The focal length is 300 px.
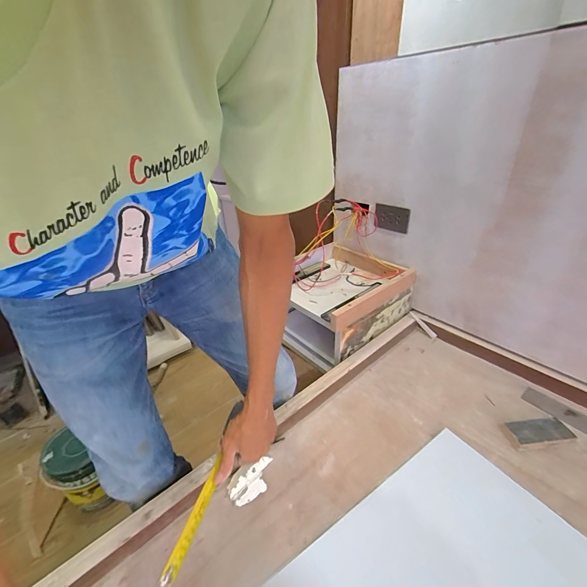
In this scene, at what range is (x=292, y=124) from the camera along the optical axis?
0.846 ft

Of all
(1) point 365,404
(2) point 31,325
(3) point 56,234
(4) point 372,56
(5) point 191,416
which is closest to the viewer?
(3) point 56,234

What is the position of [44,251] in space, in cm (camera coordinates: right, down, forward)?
(-16.5, -2.8, 20.0)

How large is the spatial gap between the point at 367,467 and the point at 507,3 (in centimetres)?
105.3

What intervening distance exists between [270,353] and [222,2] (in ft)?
1.18

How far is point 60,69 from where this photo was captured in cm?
14.9

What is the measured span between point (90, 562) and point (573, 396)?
1059 millimetres

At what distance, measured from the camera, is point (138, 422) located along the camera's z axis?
482 mm

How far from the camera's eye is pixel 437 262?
88.8cm

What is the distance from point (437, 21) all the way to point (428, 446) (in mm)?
1099

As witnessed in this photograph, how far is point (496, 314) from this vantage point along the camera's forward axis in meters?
0.82

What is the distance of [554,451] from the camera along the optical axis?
0.64 m

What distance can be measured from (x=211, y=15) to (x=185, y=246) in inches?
7.06

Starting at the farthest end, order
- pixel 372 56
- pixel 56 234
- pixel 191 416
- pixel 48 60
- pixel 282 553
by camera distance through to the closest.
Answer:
pixel 191 416
pixel 372 56
pixel 282 553
pixel 56 234
pixel 48 60

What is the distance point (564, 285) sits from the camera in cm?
71.9

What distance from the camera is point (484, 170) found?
0.74m

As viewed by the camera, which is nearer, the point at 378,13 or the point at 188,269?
the point at 188,269

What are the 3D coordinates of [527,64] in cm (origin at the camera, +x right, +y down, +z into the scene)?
(45.4, -44.5, 58.7)

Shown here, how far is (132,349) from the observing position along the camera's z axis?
0.49 metres

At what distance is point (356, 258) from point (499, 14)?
0.68 metres

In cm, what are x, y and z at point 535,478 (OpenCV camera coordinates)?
(46.9, 35.8, 58.6)
